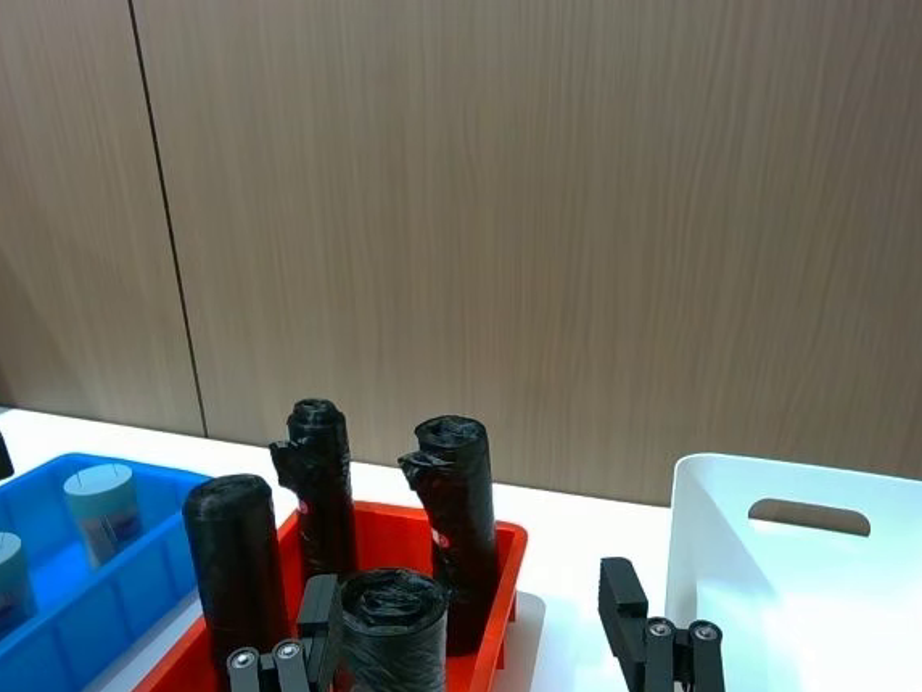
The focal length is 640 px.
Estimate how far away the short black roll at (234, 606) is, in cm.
32.8
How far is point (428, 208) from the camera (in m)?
0.579
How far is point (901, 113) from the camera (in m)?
0.448
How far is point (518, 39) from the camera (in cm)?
50.6
